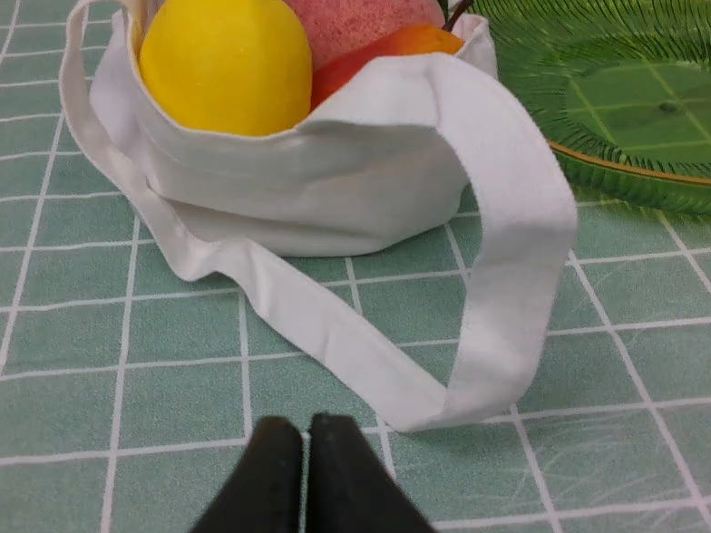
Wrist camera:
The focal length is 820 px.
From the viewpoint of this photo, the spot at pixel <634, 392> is 304 mm away.
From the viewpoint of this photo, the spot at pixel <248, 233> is 330 mm away.
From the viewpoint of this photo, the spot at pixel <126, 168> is 316 mm away.
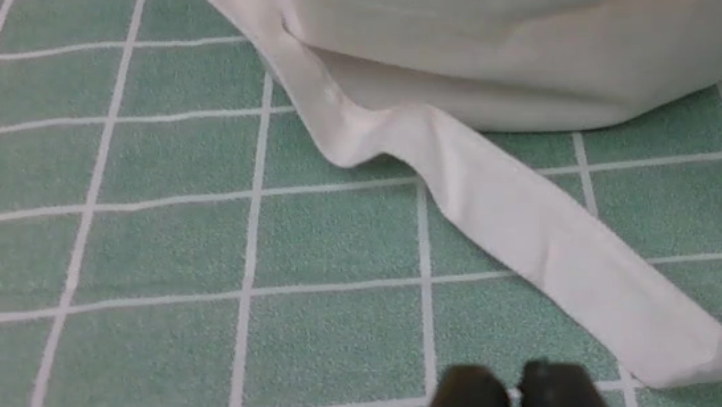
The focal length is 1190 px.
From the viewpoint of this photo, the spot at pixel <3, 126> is 385 mm away.
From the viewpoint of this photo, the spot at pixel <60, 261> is 339 mm away.
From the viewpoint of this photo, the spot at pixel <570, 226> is 298 mm away.
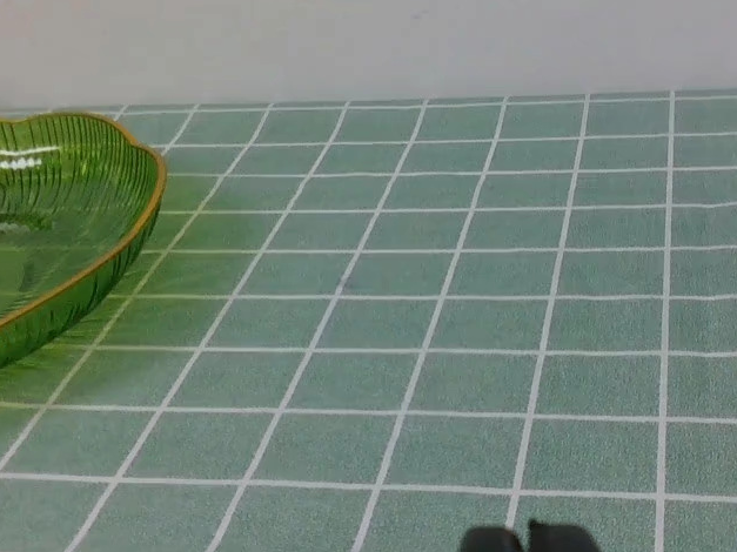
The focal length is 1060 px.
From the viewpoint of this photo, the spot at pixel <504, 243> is 468 mm away.
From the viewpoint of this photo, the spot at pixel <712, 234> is 450 mm away.
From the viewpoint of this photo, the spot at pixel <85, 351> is 439 mm away.
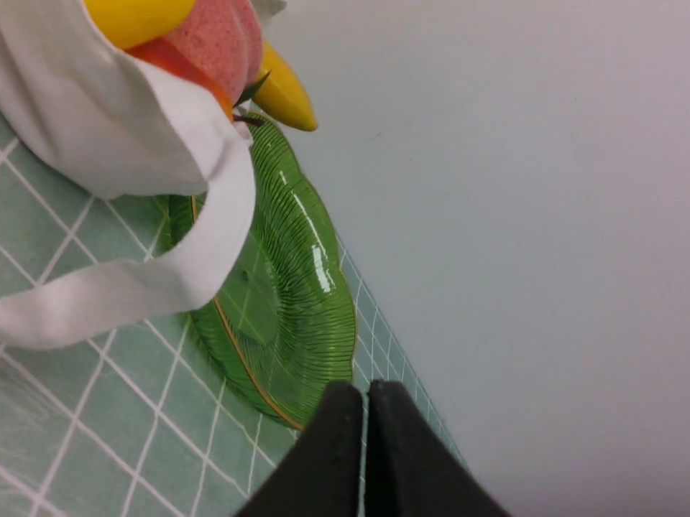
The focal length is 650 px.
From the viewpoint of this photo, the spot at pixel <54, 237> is 314 mm away.
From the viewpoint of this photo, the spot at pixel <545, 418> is 866 mm away.
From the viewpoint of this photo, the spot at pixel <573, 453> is 901 mm away.
